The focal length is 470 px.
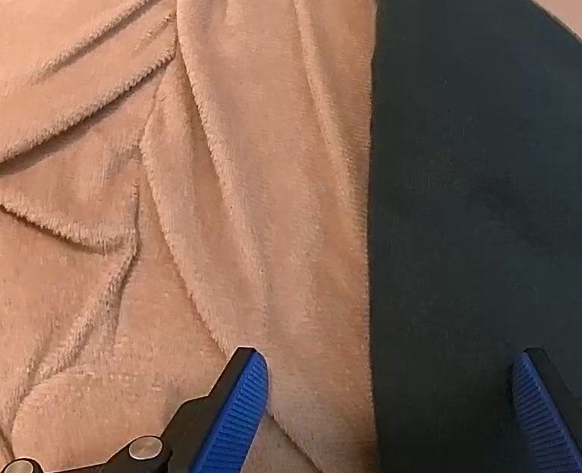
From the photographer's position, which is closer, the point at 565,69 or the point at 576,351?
the point at 576,351

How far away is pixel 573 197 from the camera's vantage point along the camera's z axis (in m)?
0.139

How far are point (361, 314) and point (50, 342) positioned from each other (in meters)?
0.098

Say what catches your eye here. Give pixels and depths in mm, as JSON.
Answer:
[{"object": "black garment", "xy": [534, 200], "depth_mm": 138}, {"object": "brown blanket", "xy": [41, 47], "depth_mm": 148}]

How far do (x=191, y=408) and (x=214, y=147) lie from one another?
8.9 centimetres

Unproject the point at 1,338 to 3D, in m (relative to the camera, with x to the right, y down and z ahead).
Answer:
(-0.087, 0.029, 0.115)

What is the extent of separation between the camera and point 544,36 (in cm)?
16.1

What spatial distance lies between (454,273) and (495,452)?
54 millimetres

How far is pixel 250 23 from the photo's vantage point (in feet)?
0.581

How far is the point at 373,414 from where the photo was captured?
0.444ft

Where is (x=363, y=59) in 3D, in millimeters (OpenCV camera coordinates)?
(29, -75, 185)

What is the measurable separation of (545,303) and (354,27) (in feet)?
0.466

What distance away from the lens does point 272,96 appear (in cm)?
16.7

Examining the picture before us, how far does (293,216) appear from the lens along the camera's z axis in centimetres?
15.3

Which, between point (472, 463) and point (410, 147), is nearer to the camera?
point (472, 463)

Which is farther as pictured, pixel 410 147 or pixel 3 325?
pixel 410 147

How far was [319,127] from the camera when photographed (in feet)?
0.552

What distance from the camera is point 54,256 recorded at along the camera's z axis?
0.129 m
